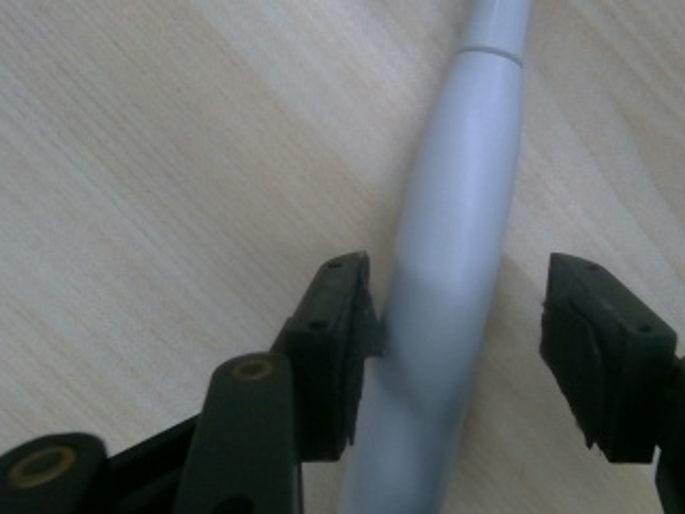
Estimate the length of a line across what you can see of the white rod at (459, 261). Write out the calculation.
Real size ≈ 2.4 cm
Opposite edges: (396, 248), (495, 269)
Apparent size = sqrt((495 - 396)^2 + (269 - 248)^2) = 101 px
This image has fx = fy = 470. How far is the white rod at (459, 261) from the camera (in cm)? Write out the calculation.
Distance = focal length * real size / apparent size = 470 * 2.4 / 101 = 11.2 cm
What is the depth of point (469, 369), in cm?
11.2
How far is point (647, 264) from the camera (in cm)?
12.8
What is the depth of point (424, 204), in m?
0.109
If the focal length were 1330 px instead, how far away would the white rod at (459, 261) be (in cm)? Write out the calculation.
Distance = focal length * real size / apparent size = 1330 * 2.4 / 101 = 31.6 cm
